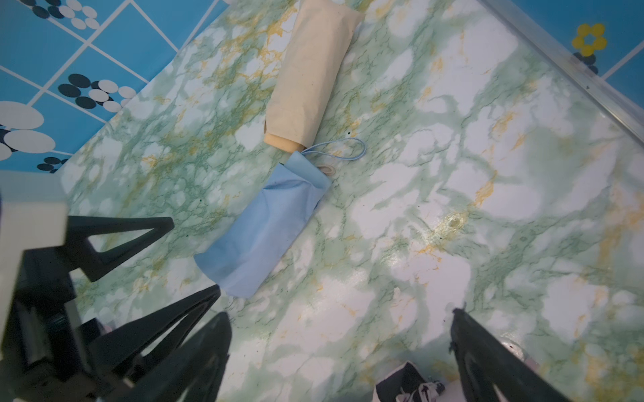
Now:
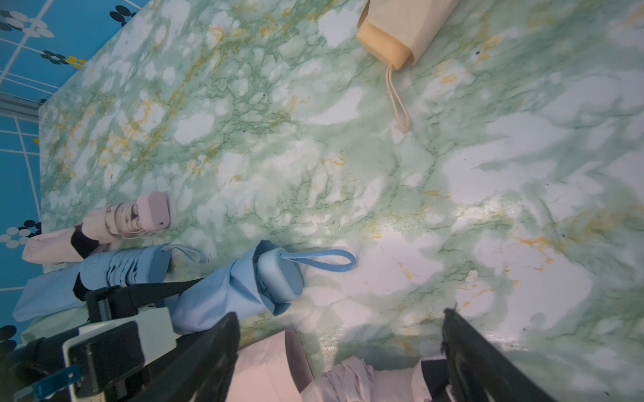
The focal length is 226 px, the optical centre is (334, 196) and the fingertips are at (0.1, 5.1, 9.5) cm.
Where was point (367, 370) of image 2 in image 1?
out of view
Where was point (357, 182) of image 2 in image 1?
[293, 248]
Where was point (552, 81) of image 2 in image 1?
[397, 140]
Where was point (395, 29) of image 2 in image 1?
[286, 133]
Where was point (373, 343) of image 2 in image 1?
[343, 391]
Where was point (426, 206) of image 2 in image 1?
[349, 249]
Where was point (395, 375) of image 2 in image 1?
out of view
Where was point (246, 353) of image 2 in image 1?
out of view
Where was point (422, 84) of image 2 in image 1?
[320, 161]
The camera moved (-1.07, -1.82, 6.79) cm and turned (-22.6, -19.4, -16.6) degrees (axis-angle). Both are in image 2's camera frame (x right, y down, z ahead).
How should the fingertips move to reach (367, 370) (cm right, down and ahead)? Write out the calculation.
Match in image 1: out of view, so can't triangulate
Depth by eye ≈ 18.6 cm
Right of the camera ≈ 2.7 cm
Down from the camera ≈ 13.4 cm
Offset = (right, down, depth) - fingertips = (2.7, 13.4, 18.6) - (0.1, 5.1, 9.5) = (2.6, 8.3, 9.1) cm
If I closed now, would that point be between the fingertips? no
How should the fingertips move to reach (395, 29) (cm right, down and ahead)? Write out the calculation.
Match in image 1: (286, 133)
Lens distortion: small, but non-square pixels can throw off triangulation
Depth by eye ≈ 18.4 cm
Right of the camera ≈ 5.0 cm
Down from the camera ≈ -12.8 cm
Offset = (right, down, depth) - fingertips = (5.0, -12.8, 18.4) - (0.1, 5.1, 9.5) = (4.9, -17.9, 8.9) cm
If I closed now, would that point be between the fingertips? no
